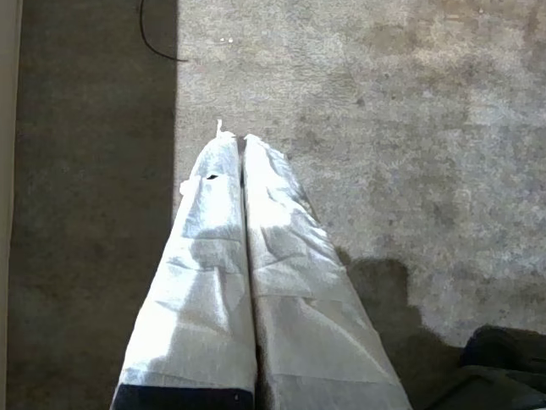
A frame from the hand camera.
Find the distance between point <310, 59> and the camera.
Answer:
The estimated depth of point <310, 59> from the camera is 60.9 cm.
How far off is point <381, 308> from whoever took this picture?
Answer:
The scene depth at point <381, 308> is 63.6 cm.
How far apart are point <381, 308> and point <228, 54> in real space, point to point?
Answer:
From point <381, 308> to point <228, 54> it is 32.7 cm.
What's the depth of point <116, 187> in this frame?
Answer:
The camera sees point <116, 187> at a depth of 58.2 cm.
